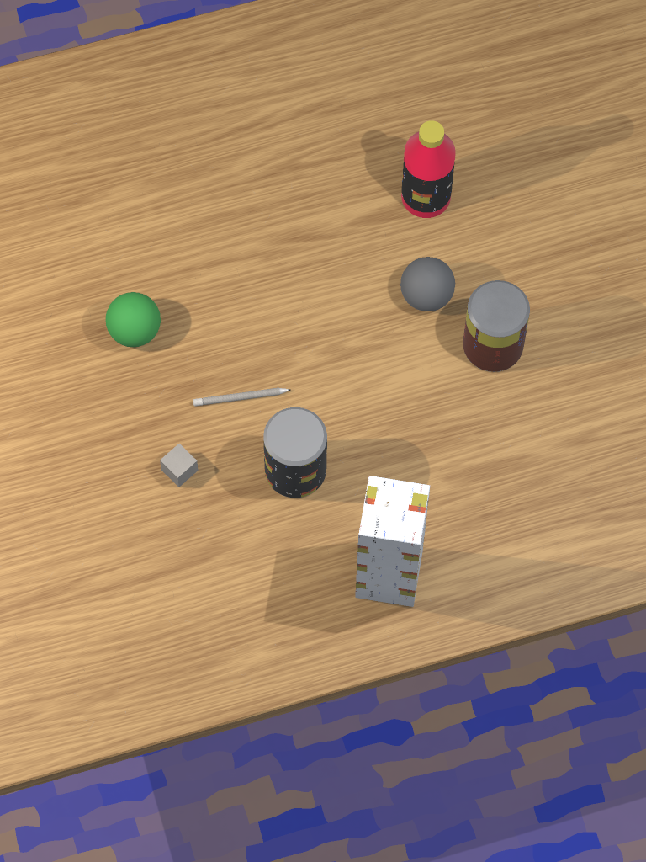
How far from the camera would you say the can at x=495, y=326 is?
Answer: About 329 centimetres.
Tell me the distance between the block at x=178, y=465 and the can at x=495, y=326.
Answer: The distance is about 41 centimetres.
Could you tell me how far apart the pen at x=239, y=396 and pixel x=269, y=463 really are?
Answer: My estimate is 14 centimetres.
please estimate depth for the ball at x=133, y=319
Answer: It's 334 centimetres away.
